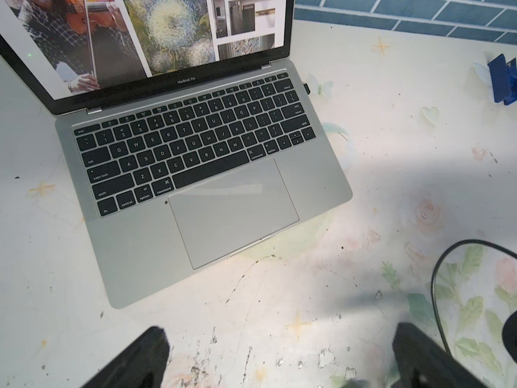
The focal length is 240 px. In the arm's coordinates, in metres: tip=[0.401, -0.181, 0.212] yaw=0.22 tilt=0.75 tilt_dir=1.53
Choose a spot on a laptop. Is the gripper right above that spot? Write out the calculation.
Laptop: at (212, 219)
Where the gripper would land: (242, 282)
Gap right in the picture ≈ -0.038 m
Gap up in the picture ≈ 0.069 m
Picture right, in the arm's axes = (cos(yaw), sin(yaw)) = (cos(0.22), sin(0.22)) = (0.976, 0.218)
Picture up, in the arm's axes = (-sin(yaw), cos(yaw)) = (-0.218, 0.976)
Move = gap right × picture right + gap up × picture up = -0.038 × (0.976, 0.218) + 0.069 × (-0.218, 0.976) = (-0.052, 0.059) m
Target = tip + move = (0.401, -0.181) + (-0.052, 0.059) = (0.349, -0.122) m
Length of the move = √((-0.052)² + 0.059²) = 0.079 m
Lined up (within 0.02 m)? 0.079 ≥ 0.02, so no
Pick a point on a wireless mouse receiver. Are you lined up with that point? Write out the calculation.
Wireless mouse receiver: at (306, 88)
Where the gripper would land: (242, 282)
Gap right in the picture ≈ 0.084 m
Gap up in the picture ≈ 0.254 m
Picture right, in the arm's axes = (cos(yaw), sin(yaw)) = (cos(0.22), sin(0.22)) = (0.976, 0.218)
Picture up, in the arm's axes = (-sin(yaw), cos(yaw)) = (-0.218, 0.976)
Move = gap right × picture right + gap up × picture up = 0.084 × (0.976, 0.218) + 0.254 × (-0.218, 0.976) = (0.027, 0.266) m
Target = tip + move = (0.401, -0.181) + (0.027, 0.266) = (0.428, 0.085) m
Length of the move = √(0.027² + 0.266²) = 0.267 m
Lined up (within 0.02 m)? 0.267 ≥ 0.02, so no
